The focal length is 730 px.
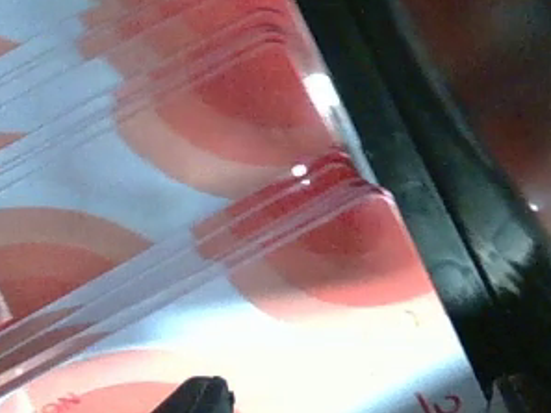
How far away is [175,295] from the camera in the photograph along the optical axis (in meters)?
0.102

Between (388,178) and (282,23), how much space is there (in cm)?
2.7

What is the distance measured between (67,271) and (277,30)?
0.042 m

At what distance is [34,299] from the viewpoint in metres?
0.101

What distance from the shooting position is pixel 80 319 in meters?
0.102

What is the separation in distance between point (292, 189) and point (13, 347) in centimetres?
4.3

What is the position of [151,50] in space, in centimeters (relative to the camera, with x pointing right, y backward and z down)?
(-1.6, -9.4, -2.0)

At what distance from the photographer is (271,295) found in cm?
10.3

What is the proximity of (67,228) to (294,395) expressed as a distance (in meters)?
0.040

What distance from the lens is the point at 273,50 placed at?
0.312 feet

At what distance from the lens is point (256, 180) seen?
0.329 ft

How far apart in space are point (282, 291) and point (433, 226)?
0.025 m

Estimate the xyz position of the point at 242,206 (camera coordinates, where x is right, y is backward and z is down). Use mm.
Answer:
(-4, -101, 0)

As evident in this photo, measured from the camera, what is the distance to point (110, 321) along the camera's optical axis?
102 millimetres

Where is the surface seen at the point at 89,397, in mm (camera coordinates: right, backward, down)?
(-25, -105, 26)

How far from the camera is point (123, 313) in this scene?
10.2 centimetres

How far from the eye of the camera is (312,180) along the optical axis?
10.1cm
